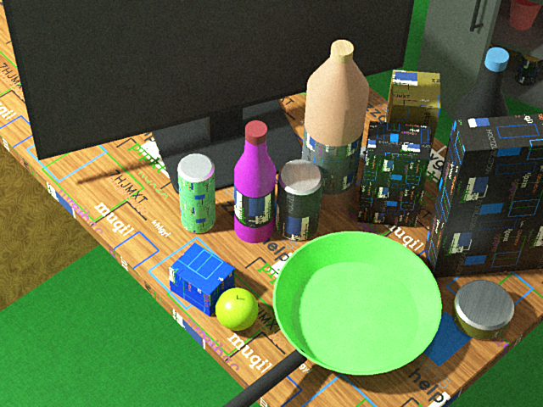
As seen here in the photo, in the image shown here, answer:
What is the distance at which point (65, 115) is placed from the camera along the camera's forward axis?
1593 mm

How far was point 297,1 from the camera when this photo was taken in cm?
158.1

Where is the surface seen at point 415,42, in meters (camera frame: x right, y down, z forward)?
(0.430, -0.481, 3.277)

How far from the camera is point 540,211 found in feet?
5.021

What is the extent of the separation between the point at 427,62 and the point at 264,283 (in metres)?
1.654

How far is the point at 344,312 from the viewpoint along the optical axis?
5.226 ft

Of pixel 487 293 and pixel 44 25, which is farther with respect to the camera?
pixel 487 293

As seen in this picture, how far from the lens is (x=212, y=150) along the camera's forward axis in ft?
5.788

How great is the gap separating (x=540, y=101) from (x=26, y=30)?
6.571 ft

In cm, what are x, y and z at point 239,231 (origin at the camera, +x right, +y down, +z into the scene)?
(-4.8, 4.3, 166.0)

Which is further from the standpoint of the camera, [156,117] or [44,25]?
[156,117]

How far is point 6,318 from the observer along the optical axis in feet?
8.743

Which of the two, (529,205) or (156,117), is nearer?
(529,205)

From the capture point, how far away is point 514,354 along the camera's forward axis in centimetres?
264.1

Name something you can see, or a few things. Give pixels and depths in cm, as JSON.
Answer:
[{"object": "pan", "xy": [350, 308], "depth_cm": 159.8}]

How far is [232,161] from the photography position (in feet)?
5.746

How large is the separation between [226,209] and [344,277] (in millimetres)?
218

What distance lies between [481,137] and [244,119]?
505 millimetres
